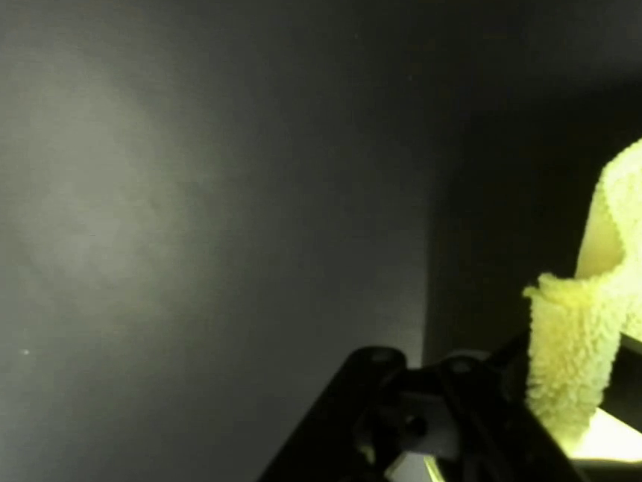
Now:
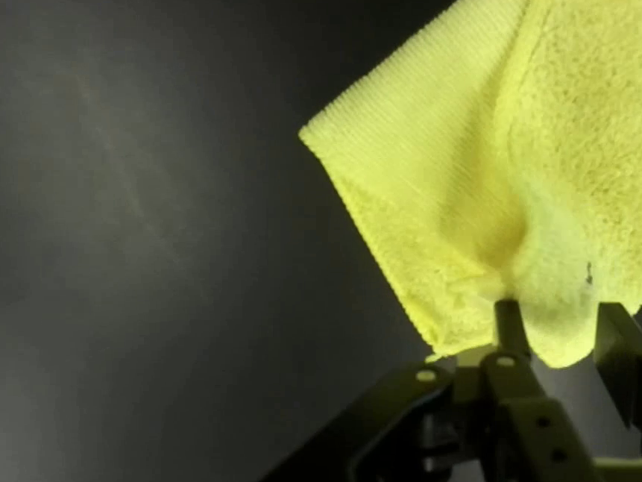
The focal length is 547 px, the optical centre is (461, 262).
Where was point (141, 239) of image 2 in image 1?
out of view
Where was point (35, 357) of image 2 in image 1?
out of view
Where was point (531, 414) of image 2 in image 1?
on the gripper
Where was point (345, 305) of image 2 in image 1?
out of view
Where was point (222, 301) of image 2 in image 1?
out of view
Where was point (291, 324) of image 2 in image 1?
out of view
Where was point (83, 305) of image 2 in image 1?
out of view
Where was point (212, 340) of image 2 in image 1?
out of view
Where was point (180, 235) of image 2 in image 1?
out of view
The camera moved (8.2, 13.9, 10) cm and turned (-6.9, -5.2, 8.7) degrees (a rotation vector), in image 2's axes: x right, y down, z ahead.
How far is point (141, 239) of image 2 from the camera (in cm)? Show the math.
Same point in image 1: out of view, so can't triangulate
Depth by eye ≈ 20.8 cm
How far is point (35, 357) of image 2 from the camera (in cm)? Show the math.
Same point in image 1: out of view, so can't triangulate
Depth by eye ≈ 23.5 cm
